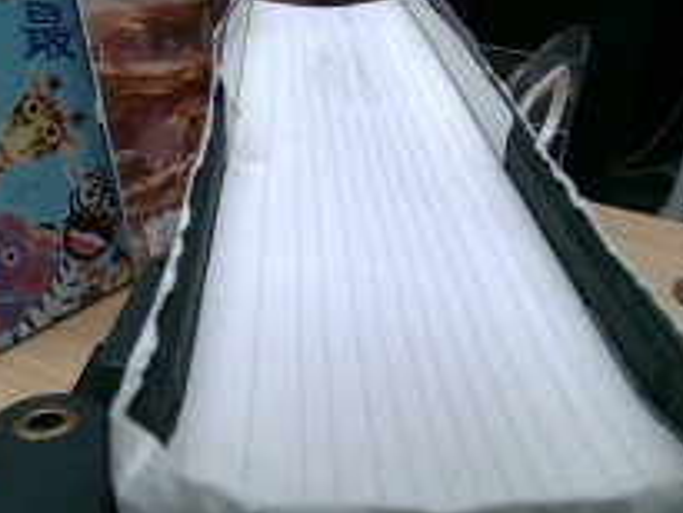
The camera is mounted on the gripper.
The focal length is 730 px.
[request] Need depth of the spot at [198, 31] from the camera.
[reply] 35.4 cm
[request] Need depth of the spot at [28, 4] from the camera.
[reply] 34.3 cm
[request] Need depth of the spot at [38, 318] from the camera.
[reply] 38.4 cm
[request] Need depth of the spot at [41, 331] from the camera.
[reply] 38.7 cm
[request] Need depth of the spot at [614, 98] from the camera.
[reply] 161.5 cm
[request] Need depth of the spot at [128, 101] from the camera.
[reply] 33.3 cm
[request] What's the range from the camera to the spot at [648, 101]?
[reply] 173.1 cm
